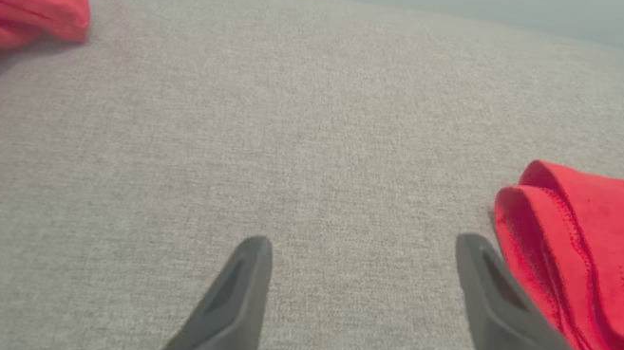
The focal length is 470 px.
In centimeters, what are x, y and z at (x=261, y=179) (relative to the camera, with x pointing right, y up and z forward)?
(-2.2, -0.2, 21.1)

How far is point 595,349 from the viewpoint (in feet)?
0.495

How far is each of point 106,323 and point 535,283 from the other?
0.157 metres

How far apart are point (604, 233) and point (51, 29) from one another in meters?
0.284

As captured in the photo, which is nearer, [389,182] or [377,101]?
[389,182]

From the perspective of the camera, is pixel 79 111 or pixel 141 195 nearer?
pixel 141 195

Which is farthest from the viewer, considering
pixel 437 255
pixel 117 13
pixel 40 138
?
pixel 117 13

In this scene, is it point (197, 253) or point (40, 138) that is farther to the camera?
point (40, 138)

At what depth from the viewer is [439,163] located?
0.759 ft

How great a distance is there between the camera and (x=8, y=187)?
0.640 feet

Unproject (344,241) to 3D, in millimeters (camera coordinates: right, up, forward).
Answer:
(13, -27, 191)

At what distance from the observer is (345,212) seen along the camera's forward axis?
202mm

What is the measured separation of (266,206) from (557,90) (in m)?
0.230

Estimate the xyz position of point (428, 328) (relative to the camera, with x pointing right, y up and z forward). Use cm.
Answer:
(4.2, -5.6, 16.7)

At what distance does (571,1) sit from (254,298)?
799 millimetres

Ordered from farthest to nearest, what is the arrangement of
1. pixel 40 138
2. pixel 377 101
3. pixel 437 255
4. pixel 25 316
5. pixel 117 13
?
pixel 117 13 > pixel 377 101 > pixel 40 138 > pixel 437 255 > pixel 25 316

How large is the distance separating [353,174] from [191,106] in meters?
0.089

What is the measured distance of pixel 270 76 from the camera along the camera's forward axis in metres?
0.275

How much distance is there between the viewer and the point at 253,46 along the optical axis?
0.303 meters

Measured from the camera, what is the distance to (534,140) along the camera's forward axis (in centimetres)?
25.7

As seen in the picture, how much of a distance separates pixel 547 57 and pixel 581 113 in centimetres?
8.9

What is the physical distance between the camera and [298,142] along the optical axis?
0.232m

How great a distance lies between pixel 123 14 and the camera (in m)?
0.318
